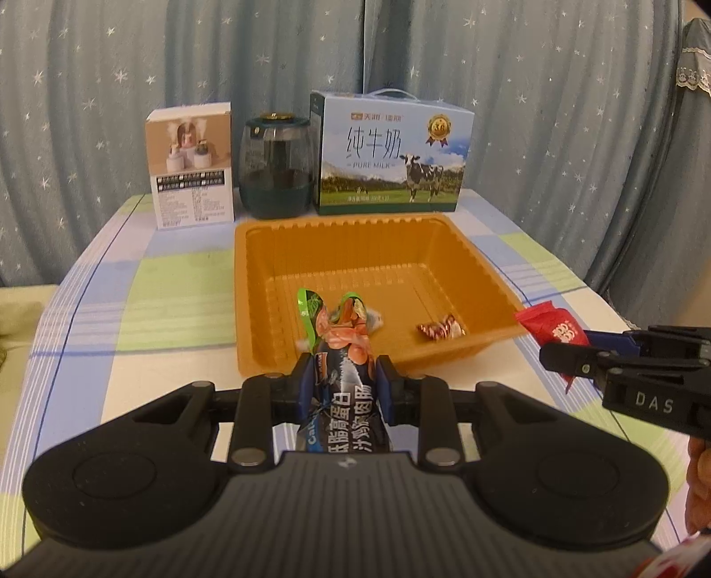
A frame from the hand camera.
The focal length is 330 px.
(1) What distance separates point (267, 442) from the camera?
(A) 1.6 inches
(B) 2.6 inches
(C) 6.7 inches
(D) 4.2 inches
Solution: (B)
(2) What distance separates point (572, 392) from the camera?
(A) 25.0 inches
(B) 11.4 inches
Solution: (B)
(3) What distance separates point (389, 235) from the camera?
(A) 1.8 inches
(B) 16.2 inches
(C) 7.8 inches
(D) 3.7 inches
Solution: (B)
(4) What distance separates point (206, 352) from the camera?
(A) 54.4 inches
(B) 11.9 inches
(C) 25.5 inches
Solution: (B)
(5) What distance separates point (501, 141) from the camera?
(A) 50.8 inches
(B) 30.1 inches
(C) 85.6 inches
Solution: (B)
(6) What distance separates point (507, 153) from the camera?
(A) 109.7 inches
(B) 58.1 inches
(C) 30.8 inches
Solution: (C)
